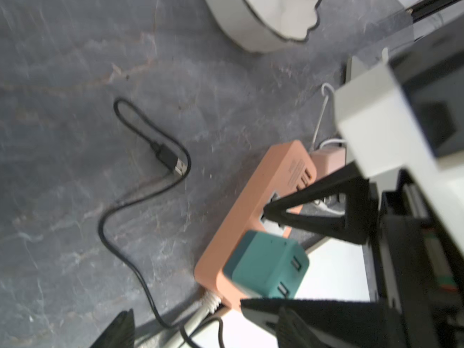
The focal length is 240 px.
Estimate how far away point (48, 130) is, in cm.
14.6
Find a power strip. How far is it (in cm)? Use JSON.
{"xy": [242, 225], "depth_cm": 19.6}
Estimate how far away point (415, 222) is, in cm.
11.9
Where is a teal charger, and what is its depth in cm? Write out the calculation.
Location: (266, 263)
Edges: (234, 250), (301, 281)
Size in the image = sqrt((301 - 234)^2 + (281 - 250)^2) = 74 px
Actual size: about 4.9 cm
Distance from the camera = focal length * actual size / size in the image = 240 * 4.9 / 74 = 15.9 cm
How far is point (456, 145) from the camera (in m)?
0.07
